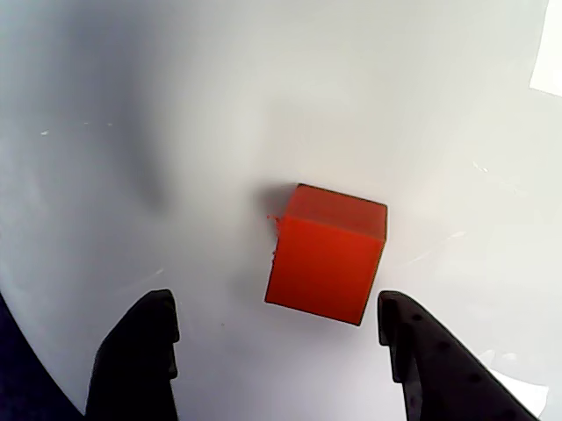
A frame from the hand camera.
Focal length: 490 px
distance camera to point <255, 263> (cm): 11.3
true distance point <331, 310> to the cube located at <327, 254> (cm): 1.2
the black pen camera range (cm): no black pen in this image
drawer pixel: no drawer visible
